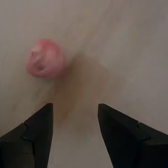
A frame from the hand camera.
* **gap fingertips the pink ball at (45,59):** 44 mm
